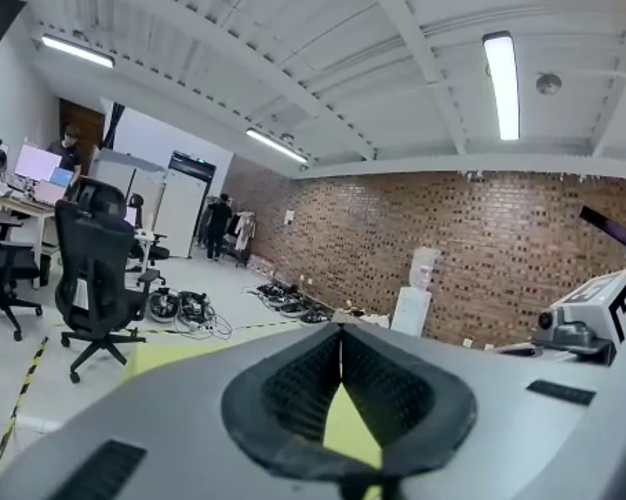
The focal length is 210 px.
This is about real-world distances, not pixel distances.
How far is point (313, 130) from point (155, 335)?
11.487 ft

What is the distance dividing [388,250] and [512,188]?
1816 millimetres

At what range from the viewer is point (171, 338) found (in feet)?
5.395

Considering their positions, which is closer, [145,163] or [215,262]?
[145,163]

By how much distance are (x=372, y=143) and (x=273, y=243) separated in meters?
3.150

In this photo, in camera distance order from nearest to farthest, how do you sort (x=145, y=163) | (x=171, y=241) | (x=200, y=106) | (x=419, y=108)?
(x=419, y=108) < (x=200, y=106) < (x=145, y=163) < (x=171, y=241)

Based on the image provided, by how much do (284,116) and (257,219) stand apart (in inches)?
132.22

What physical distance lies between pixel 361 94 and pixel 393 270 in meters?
2.331

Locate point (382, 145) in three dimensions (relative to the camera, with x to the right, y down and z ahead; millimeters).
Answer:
(1131, -1723, 3033)

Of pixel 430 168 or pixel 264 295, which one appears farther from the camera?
pixel 264 295

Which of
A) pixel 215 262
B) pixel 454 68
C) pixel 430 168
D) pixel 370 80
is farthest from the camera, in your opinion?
pixel 215 262

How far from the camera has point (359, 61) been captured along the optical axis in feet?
4.927

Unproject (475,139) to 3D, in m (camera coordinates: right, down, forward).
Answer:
(2.123, -1.425, 2.027)

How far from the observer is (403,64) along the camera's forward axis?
1.368 metres

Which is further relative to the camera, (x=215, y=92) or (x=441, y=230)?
(x=215, y=92)

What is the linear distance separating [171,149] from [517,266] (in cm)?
875.4

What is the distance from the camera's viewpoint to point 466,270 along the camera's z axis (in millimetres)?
2067

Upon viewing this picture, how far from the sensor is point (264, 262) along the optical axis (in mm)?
4886

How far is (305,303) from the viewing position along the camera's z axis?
342.5 cm

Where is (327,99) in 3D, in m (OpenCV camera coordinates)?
(0.151, -1.923, 2.264)

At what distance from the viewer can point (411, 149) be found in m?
2.778

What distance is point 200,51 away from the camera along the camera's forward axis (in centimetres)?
169.9

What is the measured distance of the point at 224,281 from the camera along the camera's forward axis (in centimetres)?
377.5
